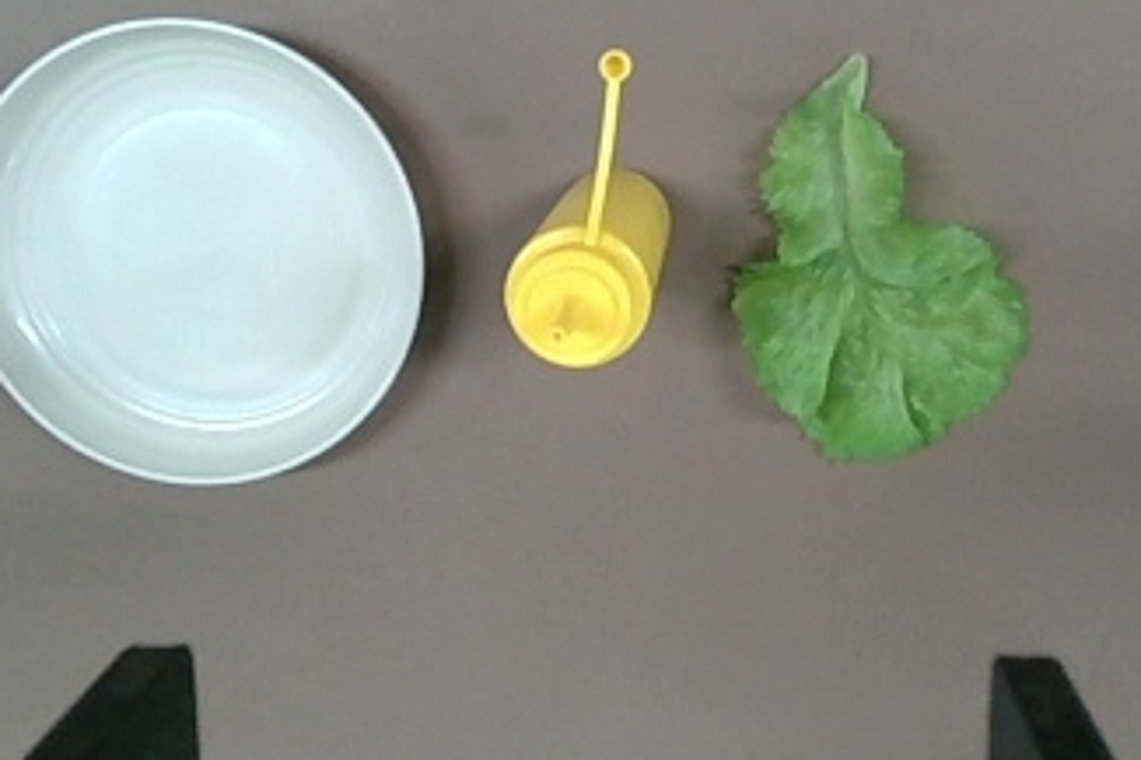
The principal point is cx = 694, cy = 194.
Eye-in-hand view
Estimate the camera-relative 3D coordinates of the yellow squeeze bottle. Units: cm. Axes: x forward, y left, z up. [43.0, 3.6, -2.5]
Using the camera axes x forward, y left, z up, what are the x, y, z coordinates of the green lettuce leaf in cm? [56.8, -7.4, -3.4]
